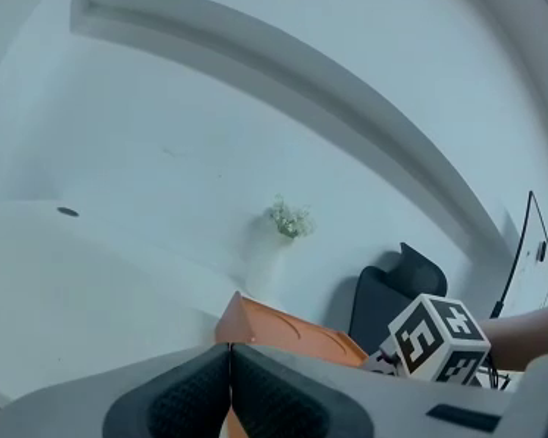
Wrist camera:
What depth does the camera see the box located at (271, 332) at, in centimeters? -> 29.6 cm
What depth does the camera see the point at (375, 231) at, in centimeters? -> 89.7 cm
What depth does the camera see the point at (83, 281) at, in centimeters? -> 26.2 cm
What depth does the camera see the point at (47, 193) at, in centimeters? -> 52.6 cm
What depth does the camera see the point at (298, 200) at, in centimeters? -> 78.9 cm
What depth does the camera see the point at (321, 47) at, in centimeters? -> 60.7 cm
